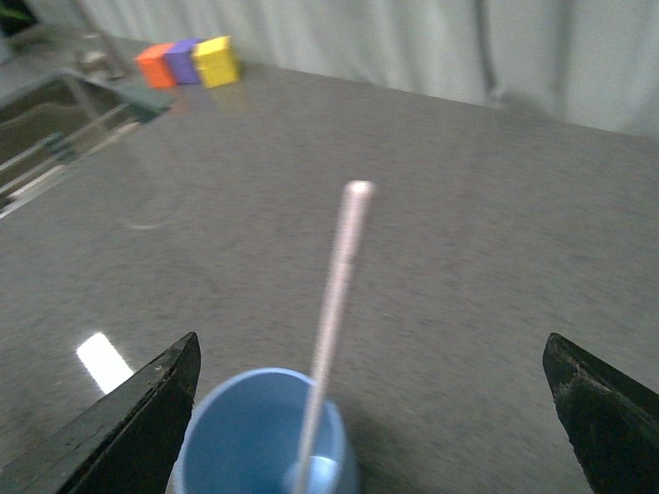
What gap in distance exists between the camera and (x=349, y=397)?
301 millimetres

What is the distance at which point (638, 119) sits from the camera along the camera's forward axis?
1.346 feet

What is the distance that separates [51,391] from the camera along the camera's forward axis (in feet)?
1.23

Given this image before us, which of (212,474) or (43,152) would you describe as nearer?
(212,474)

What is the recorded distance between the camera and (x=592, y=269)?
0.33 m

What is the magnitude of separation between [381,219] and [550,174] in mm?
174

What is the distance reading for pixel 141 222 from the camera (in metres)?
0.52

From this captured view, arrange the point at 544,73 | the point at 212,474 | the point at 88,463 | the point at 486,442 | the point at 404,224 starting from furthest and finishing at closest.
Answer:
the point at 544,73
the point at 404,224
the point at 486,442
the point at 212,474
the point at 88,463

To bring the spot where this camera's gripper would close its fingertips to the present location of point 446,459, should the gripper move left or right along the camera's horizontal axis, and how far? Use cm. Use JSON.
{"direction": "right", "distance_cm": 6.6}

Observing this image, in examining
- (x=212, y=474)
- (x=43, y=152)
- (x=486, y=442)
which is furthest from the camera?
(x=43, y=152)

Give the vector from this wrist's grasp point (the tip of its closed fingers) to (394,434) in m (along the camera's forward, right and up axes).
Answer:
(0.176, 0.036, -0.101)

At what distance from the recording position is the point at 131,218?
535 millimetres

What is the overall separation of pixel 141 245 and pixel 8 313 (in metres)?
0.16

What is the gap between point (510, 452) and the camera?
252mm

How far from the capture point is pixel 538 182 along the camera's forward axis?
40.3 centimetres

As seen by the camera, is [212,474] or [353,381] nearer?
[212,474]

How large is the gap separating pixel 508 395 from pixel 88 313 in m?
0.41

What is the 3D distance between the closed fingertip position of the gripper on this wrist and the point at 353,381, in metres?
0.22

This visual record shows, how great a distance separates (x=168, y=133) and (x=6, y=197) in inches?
13.12

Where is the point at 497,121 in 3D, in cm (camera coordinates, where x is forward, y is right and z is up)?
(48.4, 19.9, 15.4)

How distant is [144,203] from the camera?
552 mm

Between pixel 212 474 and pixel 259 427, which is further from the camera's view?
pixel 259 427

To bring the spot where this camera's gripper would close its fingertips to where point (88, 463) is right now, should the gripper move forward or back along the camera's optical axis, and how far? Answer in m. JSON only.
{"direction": "back", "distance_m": 0.040}

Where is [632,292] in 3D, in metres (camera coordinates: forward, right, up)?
(0.303, 0.226, -0.031)

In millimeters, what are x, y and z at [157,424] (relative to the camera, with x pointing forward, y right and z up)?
(78, -33, -33)

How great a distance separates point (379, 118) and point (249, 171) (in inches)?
7.38

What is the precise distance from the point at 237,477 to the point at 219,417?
0.146ft
